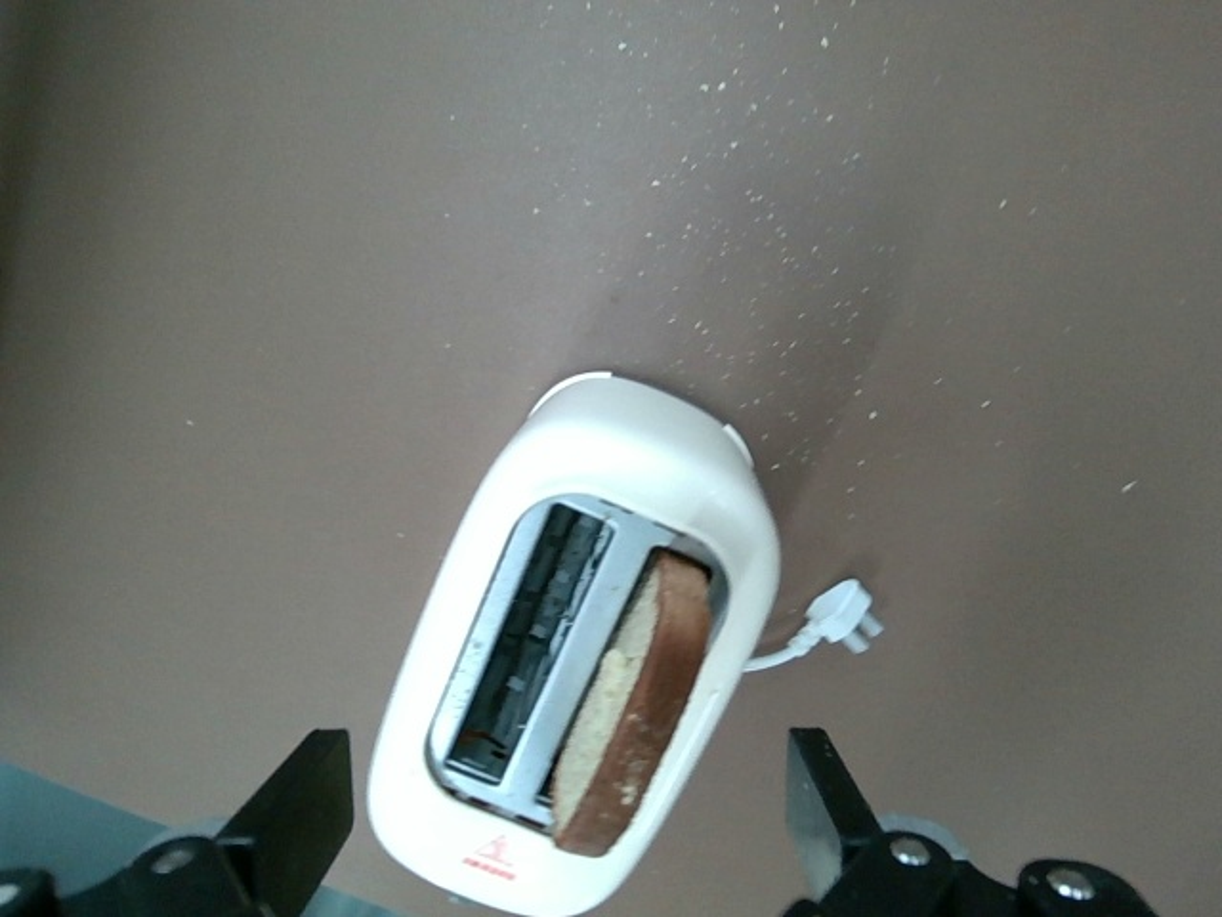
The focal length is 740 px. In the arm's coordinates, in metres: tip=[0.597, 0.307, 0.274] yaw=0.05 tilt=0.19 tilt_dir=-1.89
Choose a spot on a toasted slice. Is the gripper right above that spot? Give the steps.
Toasted slice: at (631, 711)
Going straight down, the gripper lands at: (612, 544)
Offset right in the picture ≈ 0.009 m
Offset up in the picture ≈ -0.033 m
Picture right, in the arm's axes = (cos(yaw), sin(yaw)) = (cos(0.05), sin(0.05)) = (0.999, 0.050)
Picture up, in the arm's axes = (-sin(yaw), cos(yaw)) = (-0.050, 0.999)
Move = offset right × picture right + offset up × picture up = 0.009 × (0.999, 0.050) + (-0.033) × (-0.050, 0.999) = (0.011, -0.033) m
New position = tip + move = (0.597, 0.307) + (0.011, -0.033) = (0.608, 0.274) m
Length of the move = √(0.011² + (-0.033)²) = 0.035 m
Lined up (within 0.02 m)? 0.035 ≥ 0.02, so no
